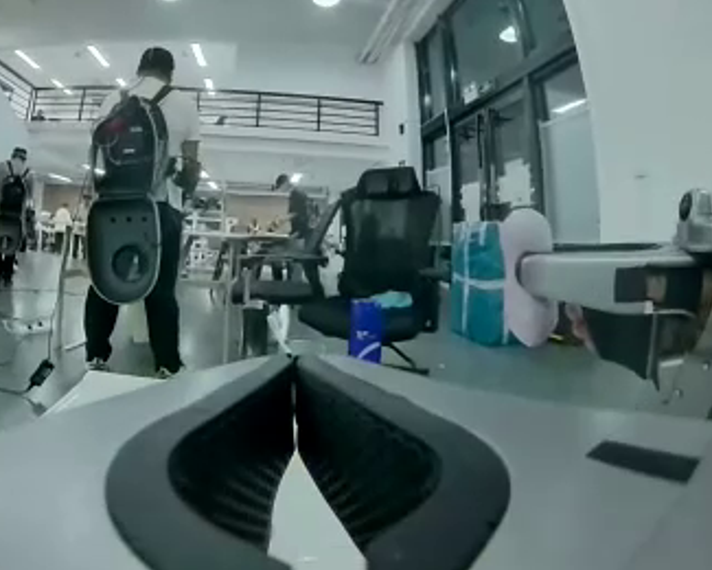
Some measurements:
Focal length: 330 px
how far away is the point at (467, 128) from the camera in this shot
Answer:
4.22 m or so.
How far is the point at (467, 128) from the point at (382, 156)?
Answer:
Approximately 1.97 m.
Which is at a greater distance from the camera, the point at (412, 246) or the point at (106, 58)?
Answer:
The farther one is the point at (106, 58).
